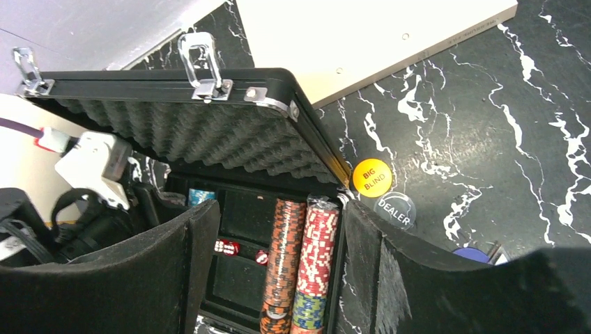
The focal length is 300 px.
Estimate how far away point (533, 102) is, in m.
0.322
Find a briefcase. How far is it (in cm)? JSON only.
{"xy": [222, 122], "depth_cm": 26.0}
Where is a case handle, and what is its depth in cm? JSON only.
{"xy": [212, 88], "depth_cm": 18.7}
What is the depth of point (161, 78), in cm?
21.8
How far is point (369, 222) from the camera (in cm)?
10.8
